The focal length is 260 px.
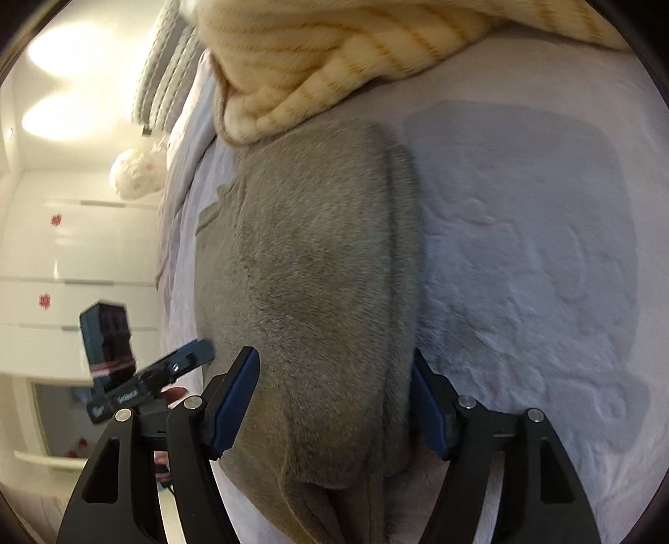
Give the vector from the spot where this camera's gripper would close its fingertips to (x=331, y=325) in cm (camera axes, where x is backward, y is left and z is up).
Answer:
(3.3, 0.0, 2.1)

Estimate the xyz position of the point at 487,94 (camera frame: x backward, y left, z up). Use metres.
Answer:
(-0.074, -0.070, 0.083)

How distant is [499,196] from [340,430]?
10.9 centimetres

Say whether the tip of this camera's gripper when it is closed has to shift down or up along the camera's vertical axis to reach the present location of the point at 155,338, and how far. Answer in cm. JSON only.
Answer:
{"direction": "down", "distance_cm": 43.1}

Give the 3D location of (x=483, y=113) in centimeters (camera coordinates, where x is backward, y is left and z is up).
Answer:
(-7.8, -6.7, 7.3)

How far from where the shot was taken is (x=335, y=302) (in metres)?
0.096

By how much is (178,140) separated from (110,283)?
143.9cm

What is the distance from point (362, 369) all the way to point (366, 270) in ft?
0.117

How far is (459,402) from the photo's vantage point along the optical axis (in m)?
0.067

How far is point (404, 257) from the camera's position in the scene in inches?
3.64

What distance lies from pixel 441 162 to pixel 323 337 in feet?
0.292

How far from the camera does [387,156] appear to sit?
9.8 centimetres

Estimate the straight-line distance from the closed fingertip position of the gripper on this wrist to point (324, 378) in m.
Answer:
0.035

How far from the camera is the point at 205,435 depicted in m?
0.060

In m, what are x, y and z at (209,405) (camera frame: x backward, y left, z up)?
(-0.072, 0.039, -0.040)

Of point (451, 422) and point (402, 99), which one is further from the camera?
point (402, 99)

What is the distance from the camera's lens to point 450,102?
0.290 ft

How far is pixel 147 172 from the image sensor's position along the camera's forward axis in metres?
1.691

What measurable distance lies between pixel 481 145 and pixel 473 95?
0.094 feet

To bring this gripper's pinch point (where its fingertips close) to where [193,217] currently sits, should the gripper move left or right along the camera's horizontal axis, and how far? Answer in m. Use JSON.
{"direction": "left", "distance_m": 0.260}

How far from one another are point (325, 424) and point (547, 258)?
0.338 ft

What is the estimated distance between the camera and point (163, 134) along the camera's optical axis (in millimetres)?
1527

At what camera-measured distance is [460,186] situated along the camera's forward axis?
0.089 meters

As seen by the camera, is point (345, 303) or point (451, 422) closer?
point (451, 422)
